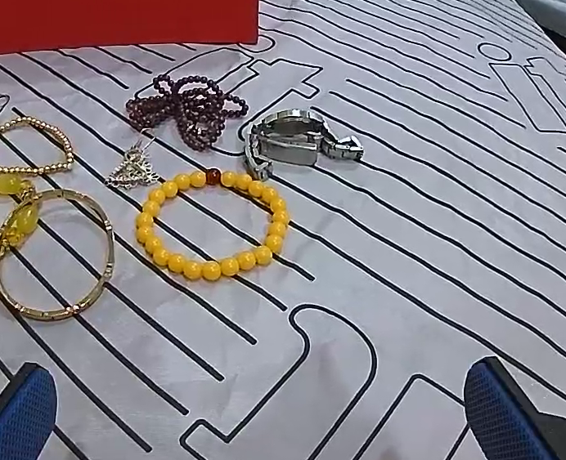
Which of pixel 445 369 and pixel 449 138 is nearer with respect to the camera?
pixel 445 369

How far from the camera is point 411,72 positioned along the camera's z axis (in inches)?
12.28

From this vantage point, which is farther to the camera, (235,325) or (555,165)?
(555,165)

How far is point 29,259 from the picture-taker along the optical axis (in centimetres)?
20.4

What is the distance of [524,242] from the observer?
0.741 feet

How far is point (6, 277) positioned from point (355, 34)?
0.274 meters

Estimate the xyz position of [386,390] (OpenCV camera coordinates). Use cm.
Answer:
(3.8, 5.9, 17.7)

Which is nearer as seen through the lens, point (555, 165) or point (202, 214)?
point (202, 214)

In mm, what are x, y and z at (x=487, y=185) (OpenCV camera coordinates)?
(106, -23, 249)

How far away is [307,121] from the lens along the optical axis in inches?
9.78

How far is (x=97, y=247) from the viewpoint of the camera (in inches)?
8.31

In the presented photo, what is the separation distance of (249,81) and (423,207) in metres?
0.129

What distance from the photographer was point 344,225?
0.745ft

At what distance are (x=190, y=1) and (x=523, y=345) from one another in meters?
0.268

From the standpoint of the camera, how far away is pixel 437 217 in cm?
23.3

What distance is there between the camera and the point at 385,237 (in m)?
0.224

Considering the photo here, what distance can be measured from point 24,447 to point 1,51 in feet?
1.025
